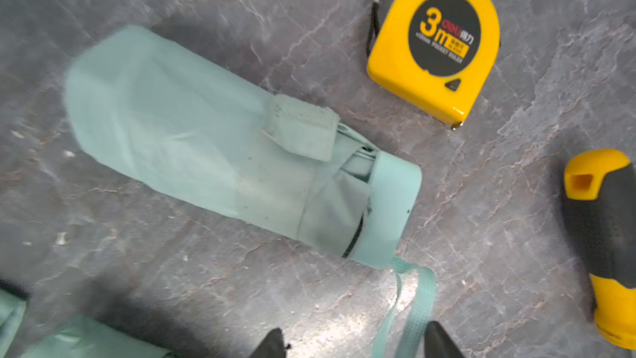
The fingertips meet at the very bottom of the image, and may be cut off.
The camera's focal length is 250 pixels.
From the hand's current position, the yellow-black screwdriver at 610,240 is to the right.
From the hand's current position, the mint umbrella at 231,145 is to the left.
From the hand's current position, the yellow tape measure at 432,56 is to the right.
The forward offset of the mint umbrella at 231,145 from the gripper's fingertips along the gripper's axis is 4.7 cm.
Ignoring sideways offset, the yellow-black screwdriver at 610,240 is ahead of the fingertips along the gripper's axis by 4.7 cm.
